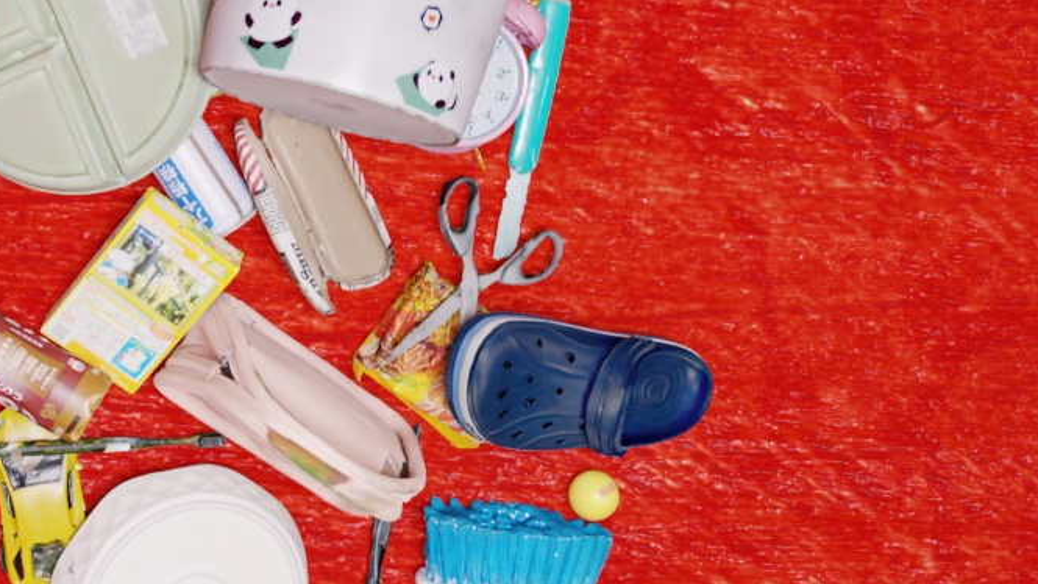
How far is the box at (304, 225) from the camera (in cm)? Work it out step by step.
Opposite edges: (266, 110), (354, 290)
True size ≈ 15.0 cm
Size in the image = √((354 - 266)² + (290 - 110)²) = 200 px
Focal length ≈ 1430 px
Distance = focal length · true size / size in the image = 1430 · 15.0 / 200 = 107.2 cm
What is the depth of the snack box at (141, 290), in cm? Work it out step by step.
Opposite edges: (196, 222), (86, 361)
True size ≈ 13.1 cm
Size in the image = √((196 - 86)² + (361 - 222)²) = 177 px
Distance = focal length · true size / size in the image = 1430 · 13.1 / 177 = 105.8 cm
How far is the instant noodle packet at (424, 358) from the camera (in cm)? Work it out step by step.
Opposite edges: (354, 352), (480, 442)
True size ≈ 12.2 cm
Size in the image = √((480 - 354)² + (442 - 352)²) = 155 px
Distance = focal length · true size / size in the image = 1430 · 12.2 / 155 = 112.6 cm
